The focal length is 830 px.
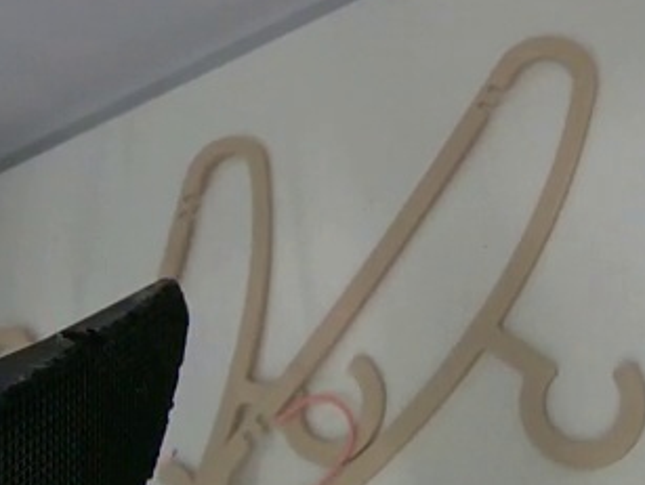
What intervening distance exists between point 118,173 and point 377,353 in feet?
1.136

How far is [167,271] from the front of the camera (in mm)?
717

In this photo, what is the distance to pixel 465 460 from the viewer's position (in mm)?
524

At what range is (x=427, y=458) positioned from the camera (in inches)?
21.19

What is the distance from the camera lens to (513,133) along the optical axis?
591 mm

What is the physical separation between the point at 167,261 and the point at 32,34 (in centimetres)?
25.1

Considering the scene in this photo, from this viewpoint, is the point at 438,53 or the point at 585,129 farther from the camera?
the point at 438,53

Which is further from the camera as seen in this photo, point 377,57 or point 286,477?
point 377,57

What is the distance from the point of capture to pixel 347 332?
1.984ft

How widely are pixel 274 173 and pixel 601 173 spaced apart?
27.9cm

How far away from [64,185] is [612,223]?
0.541m

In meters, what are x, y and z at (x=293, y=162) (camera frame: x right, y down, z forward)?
(-0.023, -0.067, 0.694)

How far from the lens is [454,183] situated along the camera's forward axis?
602 mm

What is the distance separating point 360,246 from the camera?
0.627m

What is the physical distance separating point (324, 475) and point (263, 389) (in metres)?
0.082

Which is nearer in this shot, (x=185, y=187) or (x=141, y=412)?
(x=141, y=412)

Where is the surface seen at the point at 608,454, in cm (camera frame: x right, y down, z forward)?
(16.9, 12.6, 47.7)

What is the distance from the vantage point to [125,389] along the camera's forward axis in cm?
12.7

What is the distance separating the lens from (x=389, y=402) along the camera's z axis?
56.7 cm

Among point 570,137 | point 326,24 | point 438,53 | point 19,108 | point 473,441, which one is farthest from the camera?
point 19,108

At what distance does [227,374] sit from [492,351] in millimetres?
214

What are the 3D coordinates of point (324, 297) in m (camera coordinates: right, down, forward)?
(0.003, 0.040, 0.628)

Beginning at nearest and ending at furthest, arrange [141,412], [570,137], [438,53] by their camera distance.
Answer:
1. [141,412]
2. [570,137]
3. [438,53]
